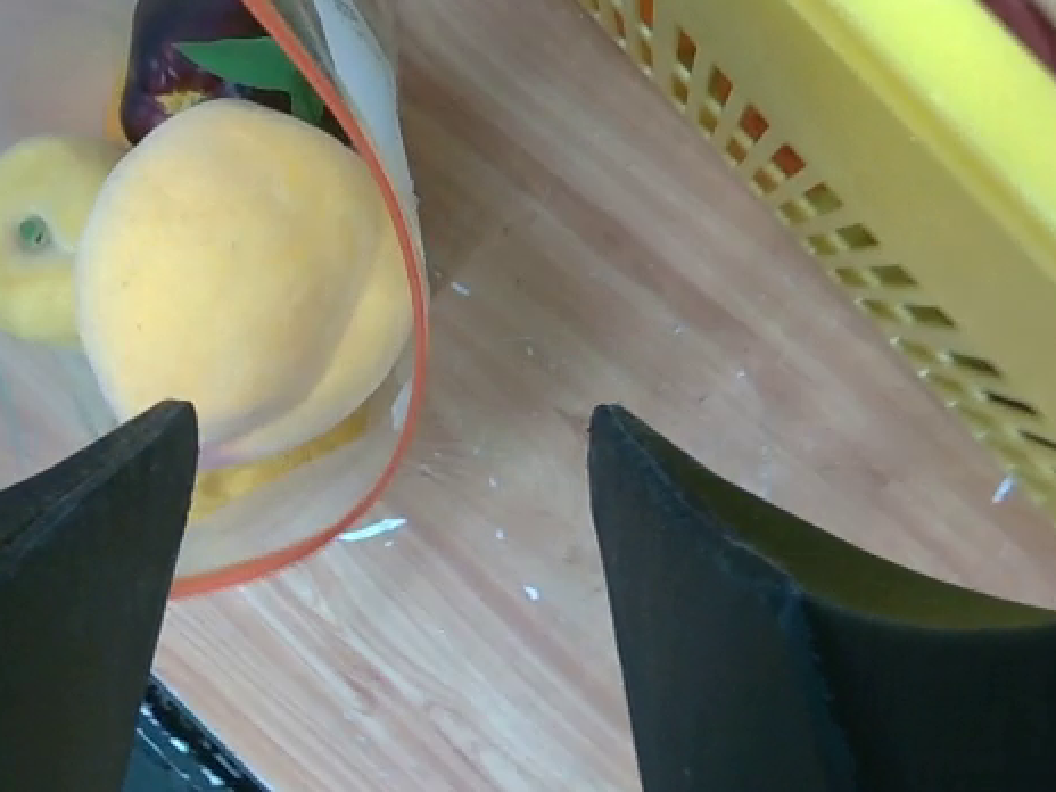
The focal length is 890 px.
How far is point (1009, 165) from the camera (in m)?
0.121
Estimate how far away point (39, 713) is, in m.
0.092
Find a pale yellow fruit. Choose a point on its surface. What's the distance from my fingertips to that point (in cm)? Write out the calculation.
Where the fingertips would meet: at (389, 429), depth: about 14.9 cm
Pale yellow fruit: at (33, 199), depth: about 23.4 cm
Ahead = object depth - fingertip depth = 23.4 - 14.9 = 8.5 cm
Right of the fingertips: about -9.9 cm
Down from the fingertips: about -5.0 cm
Distance = sqrt(ahead^2 + right^2 + down^2) = sqrt(8.5^2 + (-9.9)^2 + (-5.0)^2) = 14.0 cm
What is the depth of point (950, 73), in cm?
12.2
